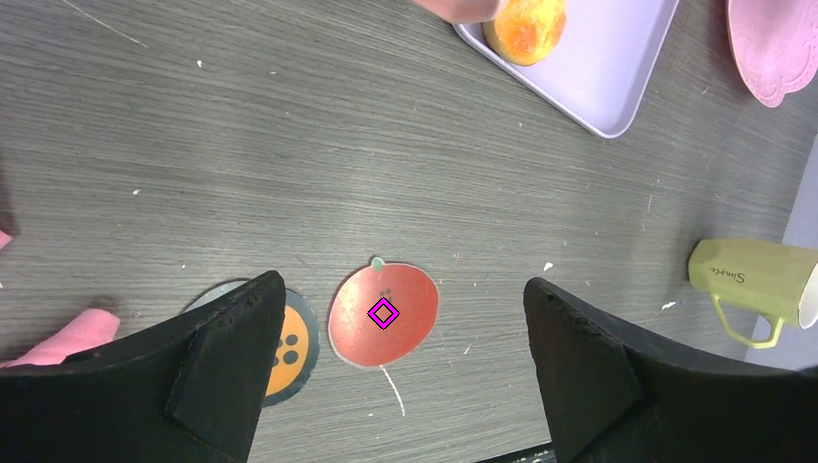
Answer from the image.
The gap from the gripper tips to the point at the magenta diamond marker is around 16 cm.
